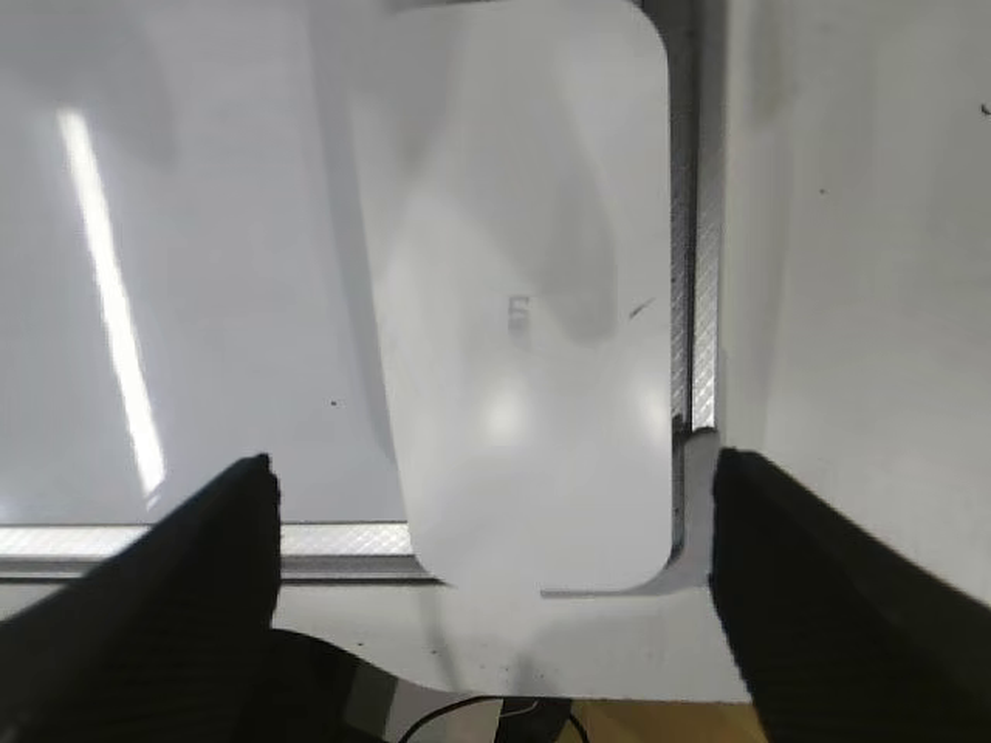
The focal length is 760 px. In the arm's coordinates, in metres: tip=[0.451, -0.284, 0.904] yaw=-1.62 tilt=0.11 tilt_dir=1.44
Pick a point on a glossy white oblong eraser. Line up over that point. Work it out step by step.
Glossy white oblong eraser: at (519, 296)
Where the gripper would land: (511, 369)
Gap right in the image ≈ 0.001 m
Gap up in the image ≈ 0.016 m
Image right, in the arm's axes = (cos(yaw), sin(yaw)) = (cos(-1.62), sin(-1.62)) = (-0.049, -0.999)
Image up, in the arm's axes = (-sin(yaw), cos(yaw)) = (0.999, -0.049)
Move = gap right × image right + gap up × image up = 0.001 × (-0.049, -0.999) + 0.016 × (0.999, -0.049) = (0.016, -0.002) m
Goal = tip + move = (0.451, -0.284) + (0.016, -0.002) = (0.467, -0.286) m
Length of the move = √(0.016² + (-0.002)²) = 0.016 m
Lined up before moving (within 0.02 m)? 0.016 < 0.02, so yes
